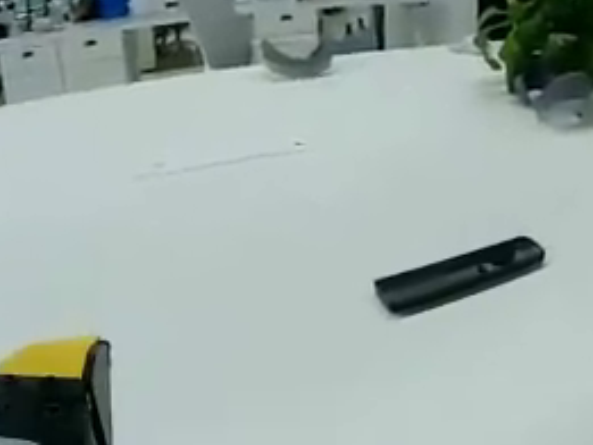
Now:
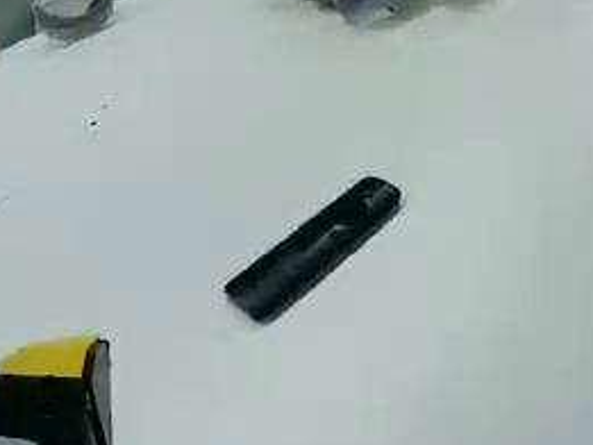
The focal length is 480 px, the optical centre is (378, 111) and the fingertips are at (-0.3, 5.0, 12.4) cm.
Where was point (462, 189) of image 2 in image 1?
out of view
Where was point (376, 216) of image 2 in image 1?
[521, 266]
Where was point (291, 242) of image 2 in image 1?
[443, 265]
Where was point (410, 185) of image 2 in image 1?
[555, 248]
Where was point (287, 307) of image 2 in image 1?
[427, 308]
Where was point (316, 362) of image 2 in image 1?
[433, 357]
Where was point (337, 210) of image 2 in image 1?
[489, 252]
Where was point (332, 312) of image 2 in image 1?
[463, 326]
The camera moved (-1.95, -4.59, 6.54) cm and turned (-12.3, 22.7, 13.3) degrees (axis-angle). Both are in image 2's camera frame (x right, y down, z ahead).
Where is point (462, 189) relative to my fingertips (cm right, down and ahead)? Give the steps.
Match in image 1: out of view, so can't triangulate
Estimated depth ~ 38.1 cm
Right of the camera ~ 6.8 cm
Down from the camera ~ 6.3 cm
From the fingertips = (right, down, depth) - fingertips = (6.8, 6.3, 38.1) - (-0.3, 5.0, 12.4) = (7.1, 1.3, 25.7) cm
Is that point where the fingertips would close? no
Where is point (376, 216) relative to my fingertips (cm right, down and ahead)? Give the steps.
Match in image 1: (521, 266)
Lens distortion: too large to triangulate
Estimated depth ~ 34.9 cm
Right of the camera ~ -0.2 cm
Down from the camera ~ 7.8 cm
From the fingertips = (right, down, depth) - fingertips = (-0.2, 7.8, 34.9) - (-0.3, 5.0, 12.4) = (0.1, 2.8, 22.5) cm
Is that point where the fingertips would close? no
